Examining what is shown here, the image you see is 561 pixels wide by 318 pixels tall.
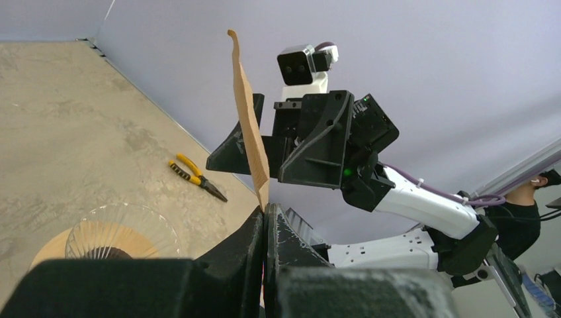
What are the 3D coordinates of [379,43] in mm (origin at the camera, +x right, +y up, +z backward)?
(220, 274, -657)

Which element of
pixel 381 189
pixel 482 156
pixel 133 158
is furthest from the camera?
pixel 482 156

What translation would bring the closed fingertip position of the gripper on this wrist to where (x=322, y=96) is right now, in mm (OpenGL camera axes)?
(49, 95, -160)

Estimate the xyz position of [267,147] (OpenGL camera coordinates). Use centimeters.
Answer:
(-2.0, 1.6, -33.2)

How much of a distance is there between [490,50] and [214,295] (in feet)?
2.588

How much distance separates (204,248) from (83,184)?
24.1 centimetres

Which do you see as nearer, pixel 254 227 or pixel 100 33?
pixel 254 227

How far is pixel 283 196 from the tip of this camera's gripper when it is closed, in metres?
0.727

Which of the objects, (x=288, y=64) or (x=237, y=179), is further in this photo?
(x=237, y=179)

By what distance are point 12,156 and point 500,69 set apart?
942mm

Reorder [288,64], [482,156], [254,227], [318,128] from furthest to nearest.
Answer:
[482,156]
[288,64]
[318,128]
[254,227]

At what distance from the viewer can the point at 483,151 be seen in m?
0.705

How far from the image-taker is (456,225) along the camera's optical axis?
471 mm

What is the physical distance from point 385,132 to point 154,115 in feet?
1.945

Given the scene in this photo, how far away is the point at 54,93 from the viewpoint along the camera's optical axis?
0.555 meters

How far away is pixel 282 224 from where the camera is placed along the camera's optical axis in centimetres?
11.0

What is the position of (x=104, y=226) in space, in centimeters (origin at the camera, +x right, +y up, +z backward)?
(-19.5, -7.1, -30.5)

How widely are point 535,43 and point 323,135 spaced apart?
63.7cm

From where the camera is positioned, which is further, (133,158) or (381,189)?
(133,158)

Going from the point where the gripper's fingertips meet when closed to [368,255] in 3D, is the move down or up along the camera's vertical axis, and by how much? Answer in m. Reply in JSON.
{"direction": "down", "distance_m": 0.147}

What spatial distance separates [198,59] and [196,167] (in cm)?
29.2

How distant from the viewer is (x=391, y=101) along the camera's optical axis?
27.67 inches

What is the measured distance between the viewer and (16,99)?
492 mm

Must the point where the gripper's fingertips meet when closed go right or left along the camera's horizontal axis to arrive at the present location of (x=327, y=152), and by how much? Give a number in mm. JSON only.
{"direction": "right", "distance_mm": 50}

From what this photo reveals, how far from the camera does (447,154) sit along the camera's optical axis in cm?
72.4

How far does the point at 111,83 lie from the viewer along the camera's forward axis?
69.3cm

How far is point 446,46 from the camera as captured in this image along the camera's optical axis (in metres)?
0.634
